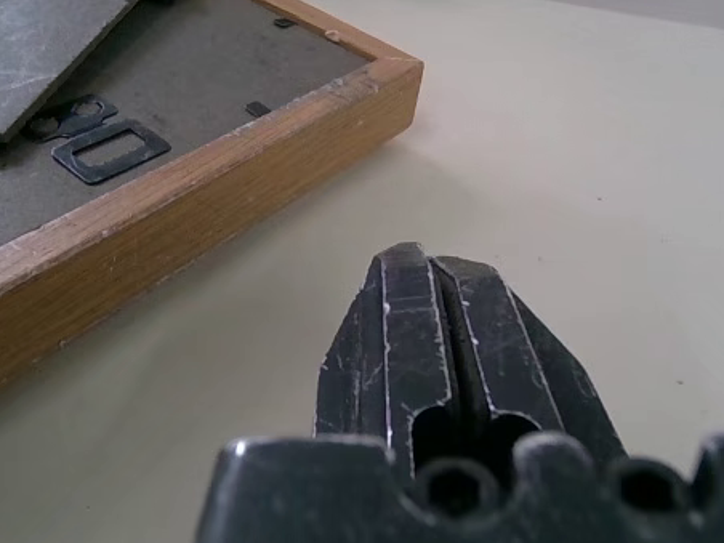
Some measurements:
the surface at (239, 257) or the surface at (457, 87) nearer camera: the surface at (239, 257)
the surface at (191, 16) camera range: 201 mm
the surface at (37, 48) depth: 158 mm
farther item, the surface at (338, 185) vs the surface at (289, 127): the surface at (338, 185)
